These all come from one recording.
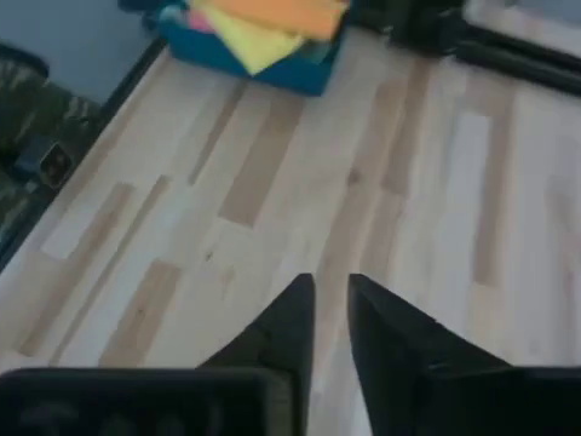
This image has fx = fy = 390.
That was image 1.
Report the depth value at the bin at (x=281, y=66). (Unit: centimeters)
53.5cm

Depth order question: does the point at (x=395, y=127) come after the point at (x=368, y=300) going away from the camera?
Yep

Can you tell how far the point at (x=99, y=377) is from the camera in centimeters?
3.5cm

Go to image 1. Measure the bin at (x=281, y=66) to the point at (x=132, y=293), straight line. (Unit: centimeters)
34.7cm

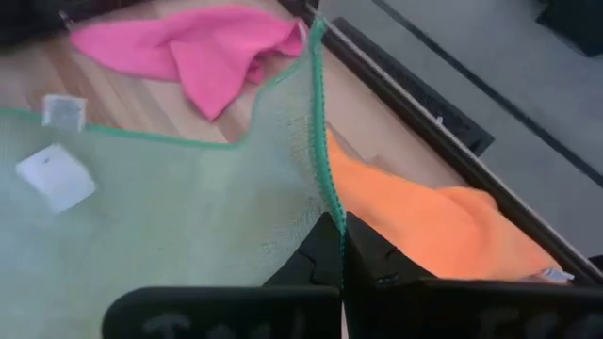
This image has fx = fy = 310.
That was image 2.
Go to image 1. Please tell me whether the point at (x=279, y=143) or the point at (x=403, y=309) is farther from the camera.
The point at (x=279, y=143)

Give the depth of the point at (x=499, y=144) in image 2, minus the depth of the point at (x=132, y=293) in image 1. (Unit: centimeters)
112.3cm

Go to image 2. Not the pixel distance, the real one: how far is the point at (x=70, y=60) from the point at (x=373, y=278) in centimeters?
52.0cm

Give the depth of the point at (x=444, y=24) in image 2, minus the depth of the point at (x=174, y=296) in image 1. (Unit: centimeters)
151.7cm

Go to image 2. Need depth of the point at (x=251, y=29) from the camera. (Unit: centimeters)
46.3cm

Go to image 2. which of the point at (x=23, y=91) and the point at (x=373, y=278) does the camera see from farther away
The point at (x=23, y=91)

